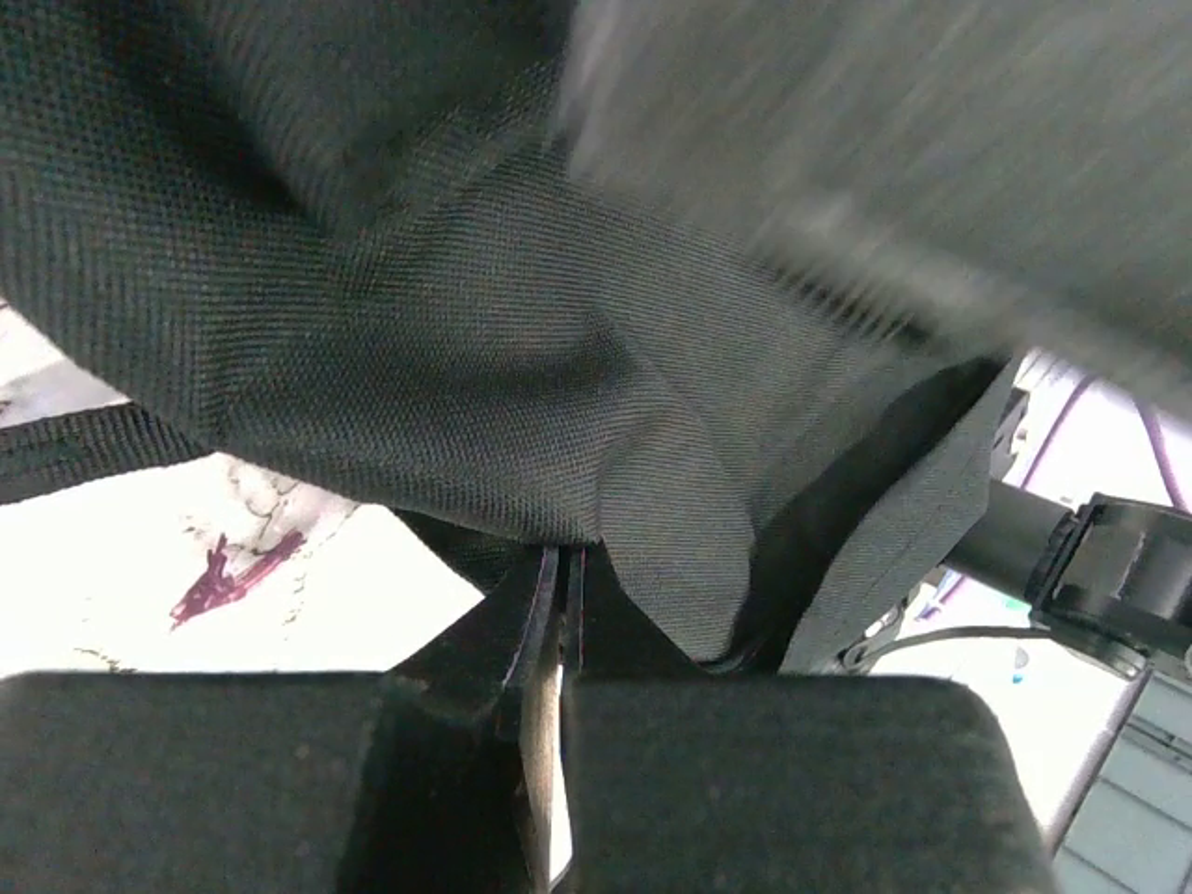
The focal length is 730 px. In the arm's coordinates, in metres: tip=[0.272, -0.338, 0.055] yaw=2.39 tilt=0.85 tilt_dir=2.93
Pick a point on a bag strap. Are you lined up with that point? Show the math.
Bag strap: at (51, 455)
Where the gripper would land, going straight down: (548, 535)
Gap right in the image ≈ -0.074 m
Gap up in the image ≈ 0.036 m
Image right, in the arm's axes = (cos(yaw), sin(yaw)) = (cos(2.39), sin(2.39)) = (-0.731, 0.683)
Image up, in the arm's axes = (-sin(yaw), cos(yaw)) = (-0.683, -0.731)
Move = gap right × image right + gap up × image up = -0.074 × (-0.731, 0.683) + 0.036 × (-0.683, -0.731) = (0.030, -0.077) m
New position = tip + move = (0.272, -0.338) + (0.030, -0.077) = (0.302, -0.415) m
Distance to move = √(0.030² + (-0.077)²) = 0.083 m
Lined up (within 0.02 m)? 0.083 ≥ 0.02, so no
